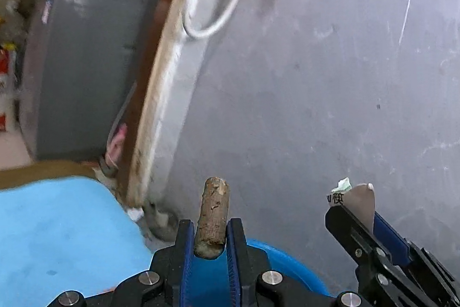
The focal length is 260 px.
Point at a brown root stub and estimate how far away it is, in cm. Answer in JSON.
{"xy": [209, 245], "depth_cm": 11.0}
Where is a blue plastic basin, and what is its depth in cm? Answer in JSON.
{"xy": [209, 287], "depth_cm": 44.3}
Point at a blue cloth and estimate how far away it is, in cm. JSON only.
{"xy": [31, 243], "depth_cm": 17.5}
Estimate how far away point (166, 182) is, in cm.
106.4
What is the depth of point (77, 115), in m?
1.048
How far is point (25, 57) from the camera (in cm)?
104.8
